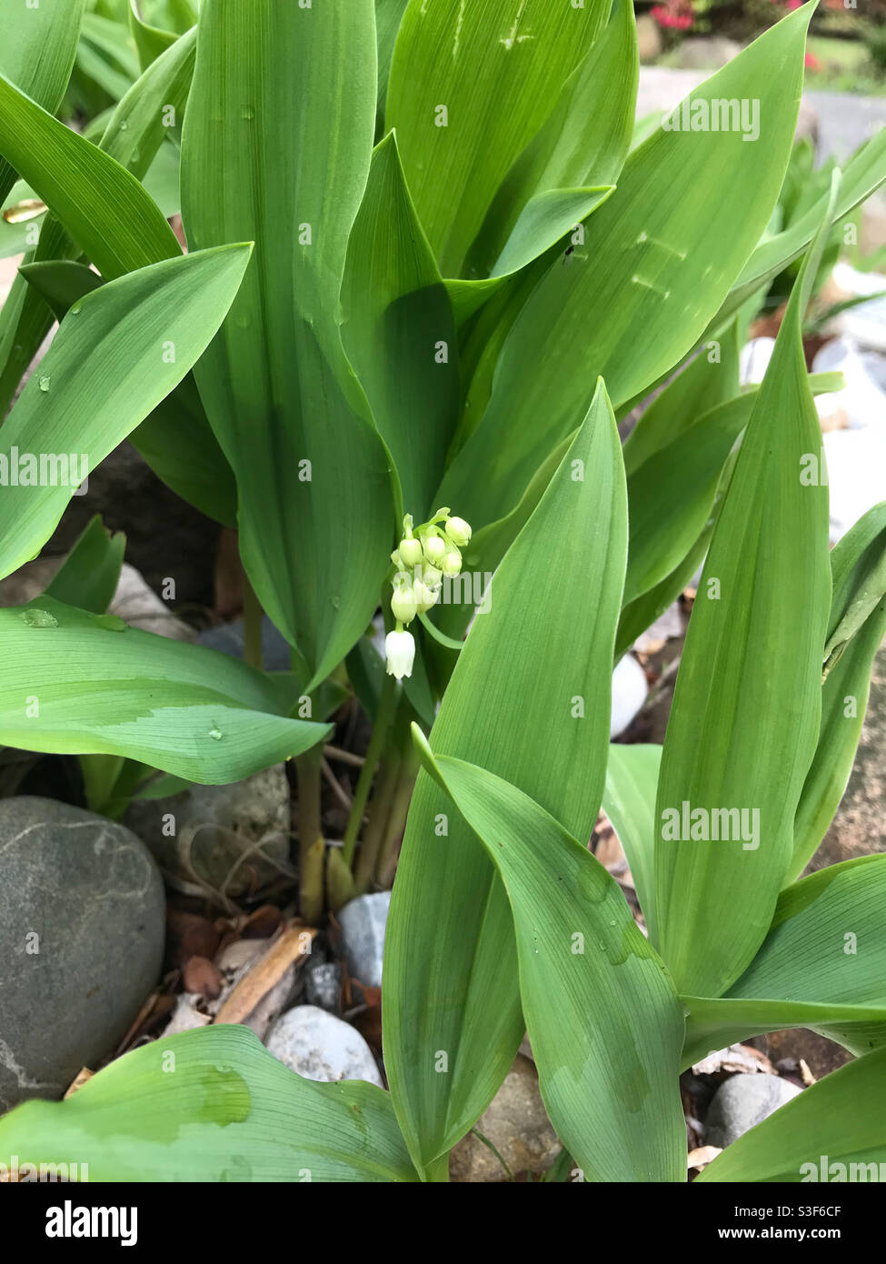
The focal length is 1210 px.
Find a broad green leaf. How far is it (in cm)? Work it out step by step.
Location: (750, 687)
Edges: (699, 991), (819, 239)
Span in pixels = √((819 - 699)² + (991 - 239)²) = 762 px
True span ≈ 16.2 cm
Depth = focal length · true span / span in pixels = 1210 · 16.2 / 762 = 25.7 cm
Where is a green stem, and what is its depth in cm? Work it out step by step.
Location: (369, 767)
Edges: (349, 867), (392, 677)
Span in pixels = √((392 - 349)² + (867 - 677)²) = 195 px
True span ≈ 5.4 cm
Depth = focal length · true span / span in pixels = 1210 · 5.4 / 195 = 33.5 cm
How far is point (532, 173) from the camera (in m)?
0.304
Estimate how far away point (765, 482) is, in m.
0.254
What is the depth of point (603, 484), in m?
0.248
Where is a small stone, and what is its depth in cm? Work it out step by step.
Location: (220, 832)
Edges: (130, 828), (288, 828)
Span in pixels = 288 - 130 = 158 px
True span ≈ 4.9 cm
Depth = focal length · true span / span in pixels = 1210 · 4.9 / 158 = 37.5 cm
